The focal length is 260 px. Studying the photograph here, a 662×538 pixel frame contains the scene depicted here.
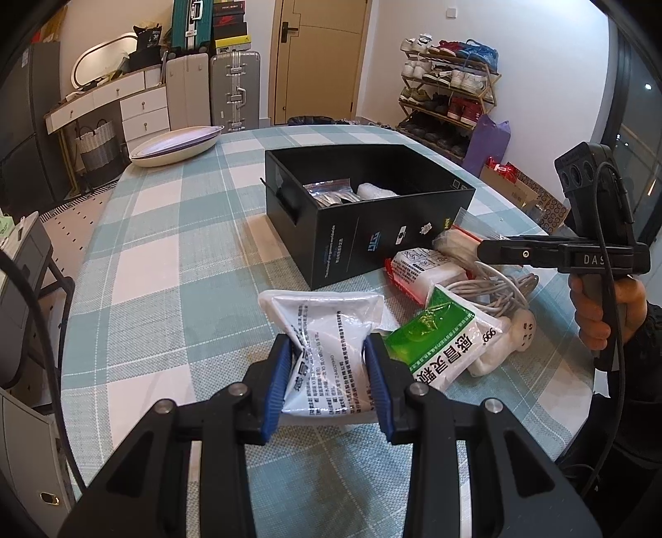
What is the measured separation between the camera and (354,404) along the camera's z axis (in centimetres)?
10.4

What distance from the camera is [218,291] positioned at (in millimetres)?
189

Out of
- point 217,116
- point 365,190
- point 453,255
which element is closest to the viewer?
point 453,255

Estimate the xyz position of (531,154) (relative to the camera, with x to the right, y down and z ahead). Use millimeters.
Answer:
(1188, -706, 1010)

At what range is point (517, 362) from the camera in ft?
0.545

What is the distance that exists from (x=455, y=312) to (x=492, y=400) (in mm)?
82

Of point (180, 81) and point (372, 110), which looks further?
point (372, 110)

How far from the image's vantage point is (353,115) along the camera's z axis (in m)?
2.355

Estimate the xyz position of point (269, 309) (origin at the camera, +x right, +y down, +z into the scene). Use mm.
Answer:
(-32, 18, 129)

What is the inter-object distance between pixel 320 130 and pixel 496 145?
1188 millimetres

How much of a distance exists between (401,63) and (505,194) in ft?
5.071

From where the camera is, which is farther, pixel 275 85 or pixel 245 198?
pixel 275 85

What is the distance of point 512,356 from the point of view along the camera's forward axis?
170mm

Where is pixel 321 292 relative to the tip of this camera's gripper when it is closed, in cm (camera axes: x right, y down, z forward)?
(-0.4, -2.5, 1.2)

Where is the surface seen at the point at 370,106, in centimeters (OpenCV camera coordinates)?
(41.3, -171.2, 214.2)

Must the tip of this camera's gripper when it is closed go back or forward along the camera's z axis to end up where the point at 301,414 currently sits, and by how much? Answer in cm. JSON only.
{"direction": "back", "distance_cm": 3.3}

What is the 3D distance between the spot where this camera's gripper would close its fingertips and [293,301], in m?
0.028

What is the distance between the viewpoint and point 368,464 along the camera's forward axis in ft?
0.377

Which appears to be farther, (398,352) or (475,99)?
(475,99)

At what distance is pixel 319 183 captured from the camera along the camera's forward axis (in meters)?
0.265

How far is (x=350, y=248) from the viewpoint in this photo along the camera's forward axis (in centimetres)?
18.4

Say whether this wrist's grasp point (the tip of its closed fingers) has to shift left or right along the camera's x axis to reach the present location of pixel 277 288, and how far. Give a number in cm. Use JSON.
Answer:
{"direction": "left", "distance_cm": 4.2}

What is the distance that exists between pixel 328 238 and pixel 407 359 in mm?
92

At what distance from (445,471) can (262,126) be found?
8.283 ft

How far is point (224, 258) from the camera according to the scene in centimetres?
21.5

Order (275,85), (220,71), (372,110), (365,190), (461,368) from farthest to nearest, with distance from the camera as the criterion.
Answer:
(372,110) → (275,85) → (220,71) → (365,190) → (461,368)

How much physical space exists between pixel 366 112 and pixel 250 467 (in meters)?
2.806
